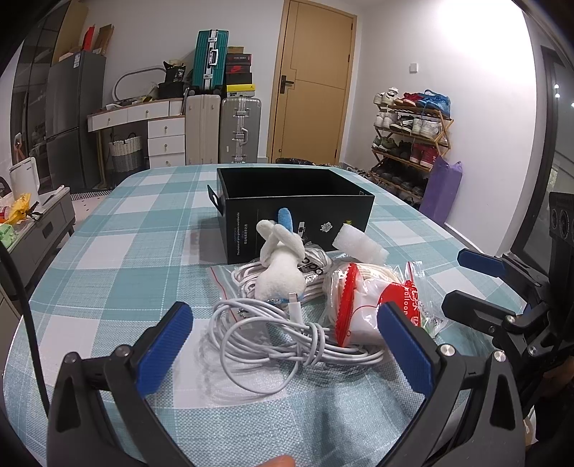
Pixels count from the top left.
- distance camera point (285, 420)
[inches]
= 4.0
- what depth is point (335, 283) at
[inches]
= 6.6
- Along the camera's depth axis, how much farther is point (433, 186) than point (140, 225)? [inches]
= 34.4
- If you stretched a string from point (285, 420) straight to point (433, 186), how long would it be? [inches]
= 58.0
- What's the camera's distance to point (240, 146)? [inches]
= 65.8
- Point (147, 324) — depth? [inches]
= 5.7
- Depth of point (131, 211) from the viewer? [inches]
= 11.8
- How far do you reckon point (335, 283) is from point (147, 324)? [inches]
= 6.2
